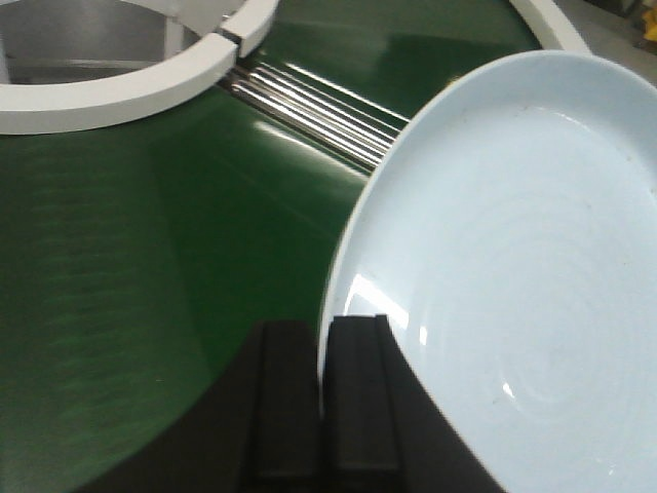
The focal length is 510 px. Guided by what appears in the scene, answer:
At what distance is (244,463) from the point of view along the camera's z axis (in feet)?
0.23

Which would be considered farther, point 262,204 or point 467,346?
point 262,204

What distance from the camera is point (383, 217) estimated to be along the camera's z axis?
0.483 ft

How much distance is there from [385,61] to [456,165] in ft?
2.24

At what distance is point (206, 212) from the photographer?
0.52m

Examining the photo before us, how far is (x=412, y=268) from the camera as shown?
15.0 cm

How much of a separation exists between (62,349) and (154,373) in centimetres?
7.3

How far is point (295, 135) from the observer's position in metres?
0.63

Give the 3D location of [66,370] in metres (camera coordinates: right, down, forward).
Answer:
(-0.196, 0.111, 0.391)

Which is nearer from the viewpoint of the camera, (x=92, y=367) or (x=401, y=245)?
(x=401, y=245)

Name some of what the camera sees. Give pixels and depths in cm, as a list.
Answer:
- pale blue plate (523, 266): 16.6 cm

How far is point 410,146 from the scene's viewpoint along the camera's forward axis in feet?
0.47

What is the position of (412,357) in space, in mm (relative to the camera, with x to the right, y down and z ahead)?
(26, 38, 146)

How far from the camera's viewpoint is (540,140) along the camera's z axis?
17.5cm

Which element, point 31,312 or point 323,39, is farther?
point 323,39

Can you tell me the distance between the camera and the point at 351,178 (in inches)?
23.93

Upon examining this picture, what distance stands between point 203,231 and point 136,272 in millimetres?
78

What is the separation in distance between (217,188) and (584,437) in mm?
437
